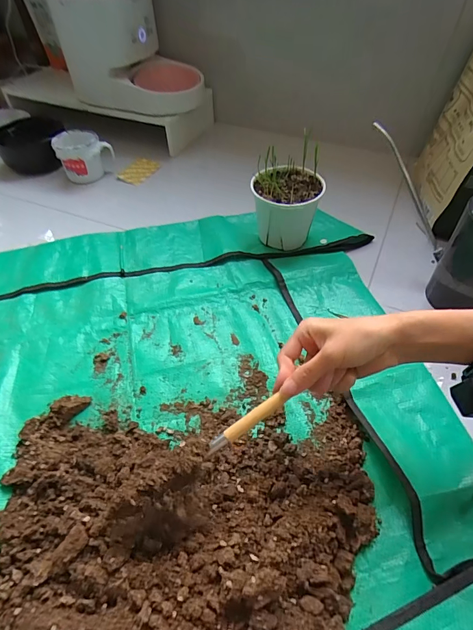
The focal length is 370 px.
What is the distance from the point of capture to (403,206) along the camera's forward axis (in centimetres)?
69.4

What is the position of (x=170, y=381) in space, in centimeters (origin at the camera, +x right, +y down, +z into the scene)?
(-8.4, 8.5, 47.8)

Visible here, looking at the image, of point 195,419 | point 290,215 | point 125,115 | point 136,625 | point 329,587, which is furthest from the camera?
point 125,115

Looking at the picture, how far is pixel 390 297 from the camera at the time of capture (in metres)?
0.573

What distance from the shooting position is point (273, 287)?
57.6 centimetres

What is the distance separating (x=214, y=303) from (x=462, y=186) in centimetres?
41.5

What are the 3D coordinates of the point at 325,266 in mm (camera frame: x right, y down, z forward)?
(141, -77, 596)

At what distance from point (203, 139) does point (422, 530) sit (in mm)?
923

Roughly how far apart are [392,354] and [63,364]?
15.75 inches

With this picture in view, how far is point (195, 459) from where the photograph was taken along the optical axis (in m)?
0.315

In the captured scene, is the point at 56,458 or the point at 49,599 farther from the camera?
the point at 56,458

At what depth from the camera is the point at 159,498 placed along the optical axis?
311 millimetres

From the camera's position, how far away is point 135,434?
1.412ft

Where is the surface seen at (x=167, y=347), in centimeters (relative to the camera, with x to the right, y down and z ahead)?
(-9.3, 4.4, 51.0)

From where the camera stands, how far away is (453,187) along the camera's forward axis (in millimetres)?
581

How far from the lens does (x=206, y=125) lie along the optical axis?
3.020 feet

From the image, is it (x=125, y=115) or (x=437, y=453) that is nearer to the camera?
(x=437, y=453)

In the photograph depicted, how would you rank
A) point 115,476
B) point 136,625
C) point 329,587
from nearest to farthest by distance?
point 136,625
point 329,587
point 115,476

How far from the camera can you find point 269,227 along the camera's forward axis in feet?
1.986

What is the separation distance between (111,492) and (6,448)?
142 mm

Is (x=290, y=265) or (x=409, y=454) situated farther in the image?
(x=290, y=265)

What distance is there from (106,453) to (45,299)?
0.290 metres

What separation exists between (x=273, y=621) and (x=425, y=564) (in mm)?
150
